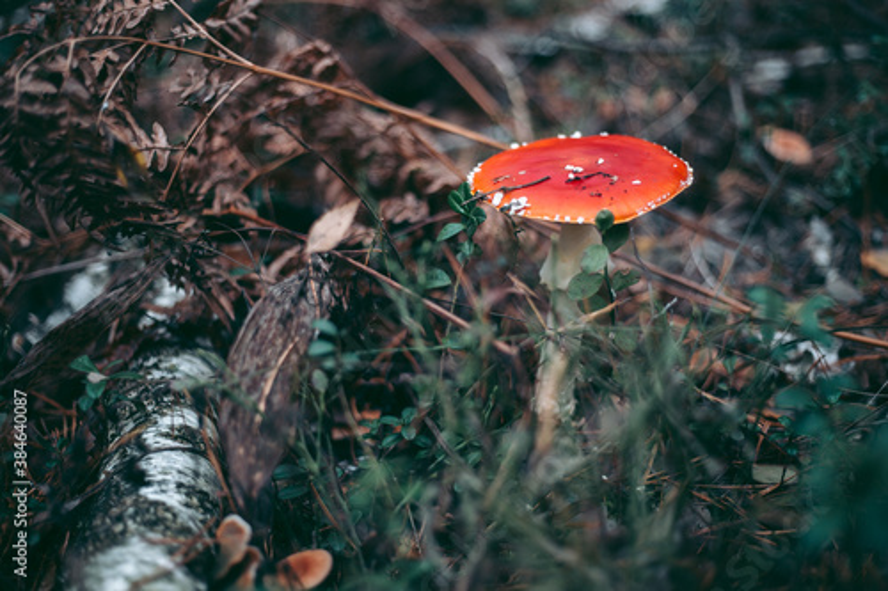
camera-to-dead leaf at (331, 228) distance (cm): 33.4
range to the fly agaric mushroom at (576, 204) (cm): 28.8
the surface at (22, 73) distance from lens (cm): 29.6
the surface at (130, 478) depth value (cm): 24.8
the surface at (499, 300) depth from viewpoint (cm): 35.9
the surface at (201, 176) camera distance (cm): 36.3
